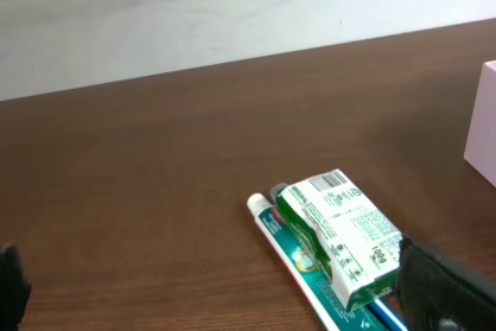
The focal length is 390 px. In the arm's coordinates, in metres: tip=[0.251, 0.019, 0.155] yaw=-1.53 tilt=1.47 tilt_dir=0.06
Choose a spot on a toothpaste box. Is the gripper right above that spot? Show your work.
Toothpaste box: at (344, 229)
Going straight down, the gripper lands: below the image
Gap right in the image ≈ 0.063 m
Gap up in the image ≈ 0.112 m
Image right, in the arm's axes = (cos(yaw), sin(yaw)) = (cos(-1.53), sin(-1.53)) = (0.041, -0.999)
Image up, in the arm's axes = (-sin(yaw), cos(yaw)) = (0.999, 0.041)
Move = gap right × image right + gap up × image up = 0.063 × (0.041, -0.999) + 0.112 × (0.999, 0.041) = (0.114, -0.058) m
New position = tip + move = (0.251, 0.019) + (0.114, -0.058) = (0.365, -0.039) m
Length of the move = √(0.114² + (-0.058)²) = 0.128 m
Lined up (within 0.02 m)? 0.128 ≥ 0.02, so no
